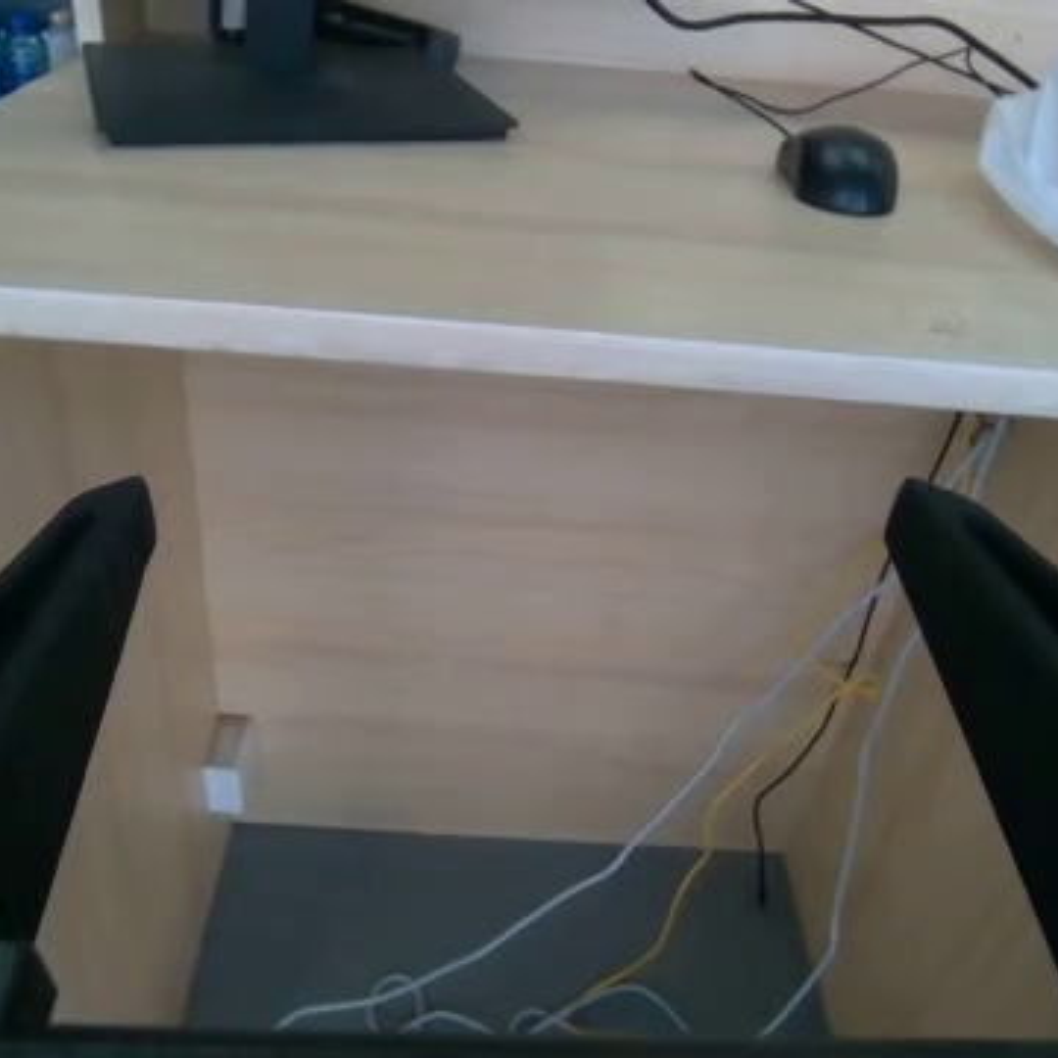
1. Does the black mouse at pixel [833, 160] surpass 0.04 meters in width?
yes
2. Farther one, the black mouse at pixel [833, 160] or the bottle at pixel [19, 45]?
the bottle
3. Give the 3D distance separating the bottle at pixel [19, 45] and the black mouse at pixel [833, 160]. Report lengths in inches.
roughly 45.4 inches
